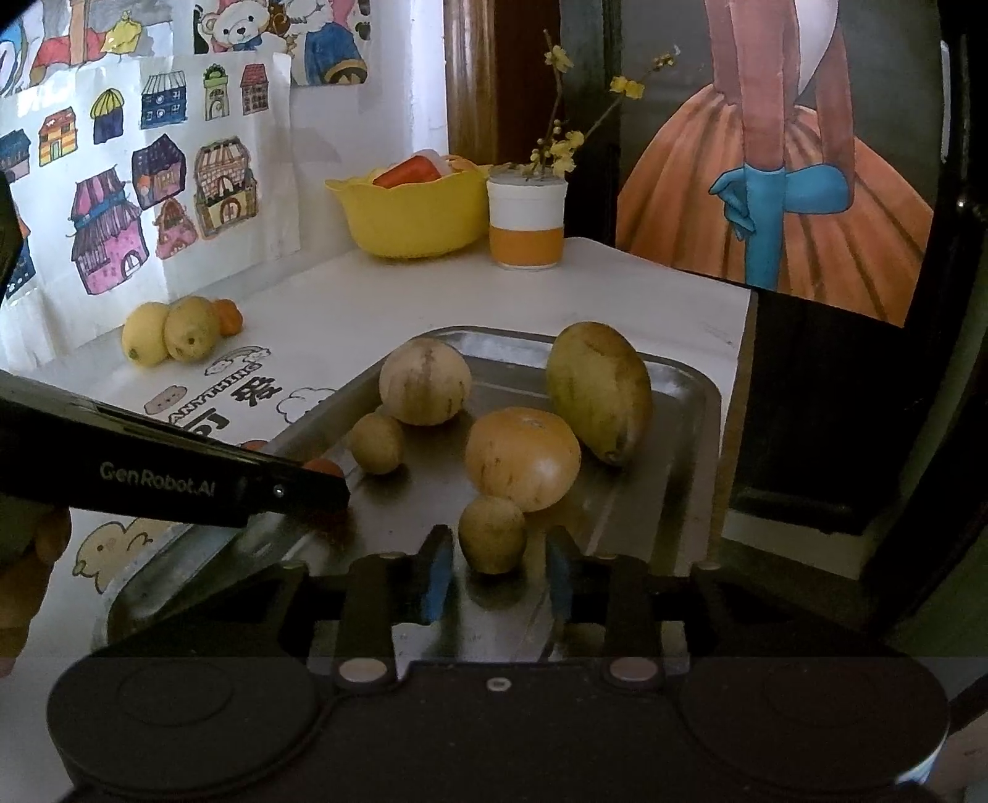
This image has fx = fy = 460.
Prompt: How wide is the small yellowish fruit seen at (376, 442) from the gripper's point of view, in cm? Number only.
Response: 2.7

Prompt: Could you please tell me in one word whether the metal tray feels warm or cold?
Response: Unknown

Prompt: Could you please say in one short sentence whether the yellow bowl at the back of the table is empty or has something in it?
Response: The yellow bowl has something in it.

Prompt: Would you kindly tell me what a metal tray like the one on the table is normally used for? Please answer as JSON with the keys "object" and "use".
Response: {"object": "metal tray", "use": "holding, carrying or serving food and other items"}

